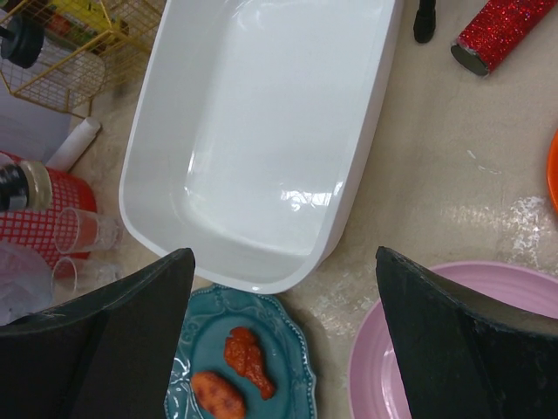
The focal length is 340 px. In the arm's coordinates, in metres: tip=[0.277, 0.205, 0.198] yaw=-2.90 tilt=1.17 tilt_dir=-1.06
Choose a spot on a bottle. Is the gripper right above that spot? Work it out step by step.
Bottle: at (26, 187)
Where the gripper would land: (397, 273)
Offset right in the image ≈ -0.209 m
Offset up in the image ≈ 0.058 m
Image right, in the arm's axes = (cos(yaw), sin(yaw)) = (cos(-2.90), sin(-2.90)) = (-0.971, -0.239)
Image up, in the arm's axes = (-sin(yaw), cos(yaw)) = (0.239, -0.971)
Move = offset right × image right + offset up × image up = -0.209 × (-0.971, -0.239) + 0.058 × (0.239, -0.971) = (0.217, -0.006) m
Goal = tip + move = (0.277, 0.205) + (0.217, -0.006) = (0.494, 0.199) m
Length of the move = √(0.217² + (-0.006)²) = 0.217 m
Lined up (within 0.02 m)? 0.217 ≥ 0.02, so no
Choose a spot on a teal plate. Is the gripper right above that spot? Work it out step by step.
Teal plate: at (220, 309)
Where the gripper would land: (397, 273)
Offset right in the image ≈ -0.191 m
Offset up in the image ≈ -0.036 m
Image right, in the arm's axes = (cos(yaw), sin(yaw)) = (cos(-2.90), sin(-2.90)) = (-0.971, -0.239)
Image up, in the arm's axes = (-sin(yaw), cos(yaw)) = (0.239, -0.971)
Move = offset right × image right + offset up × image up = -0.191 × (-0.971, -0.239) + (-0.036) × (0.239, -0.971) = (0.177, 0.081) m
Goal = tip + move = (0.277, 0.205) + (0.177, 0.081) = (0.454, 0.286) m
Length of the move = √(0.177² + 0.081²) = 0.195 m
Lined up (within 0.02 m)? 0.195 ≥ 0.02, so no
